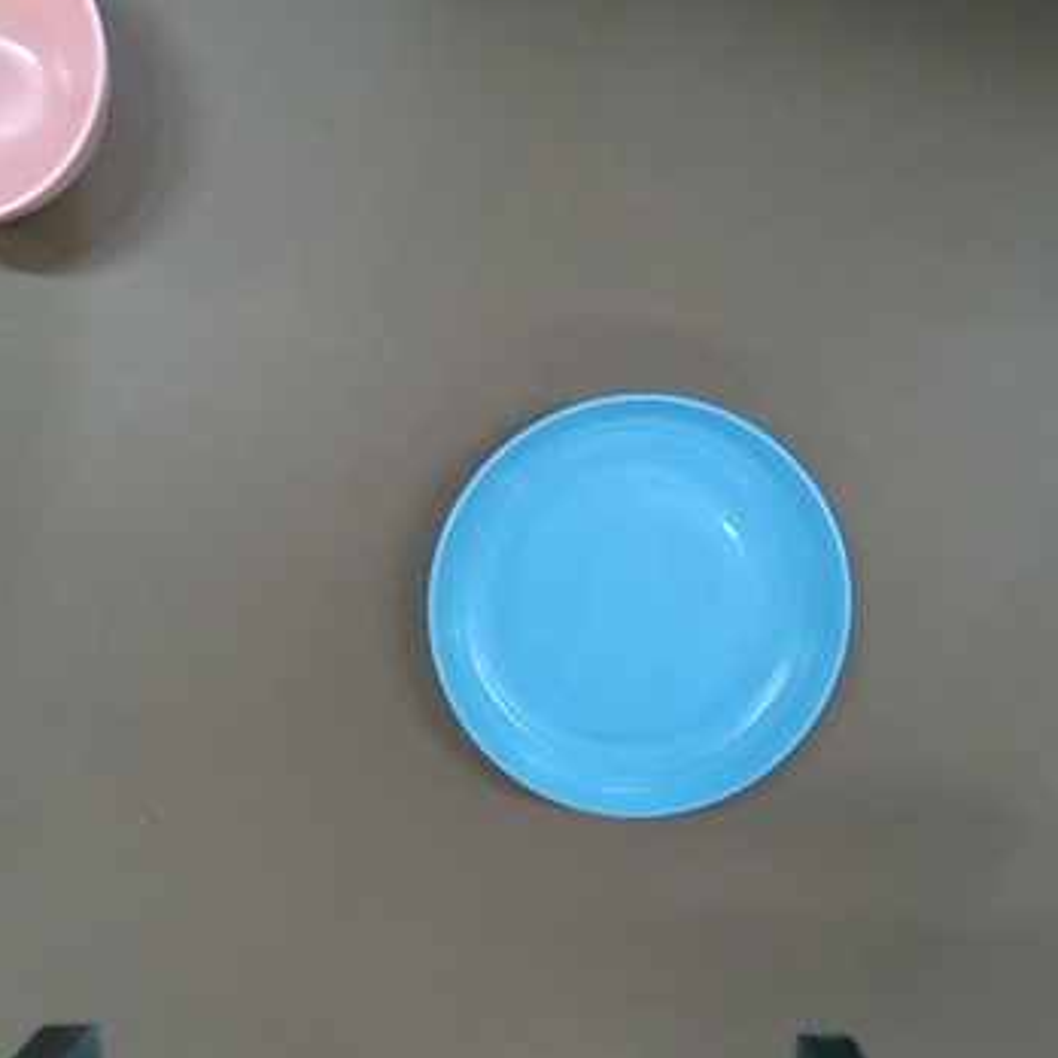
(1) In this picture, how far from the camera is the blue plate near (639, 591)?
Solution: Approx. 56.7 cm.
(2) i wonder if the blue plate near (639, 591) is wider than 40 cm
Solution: No.
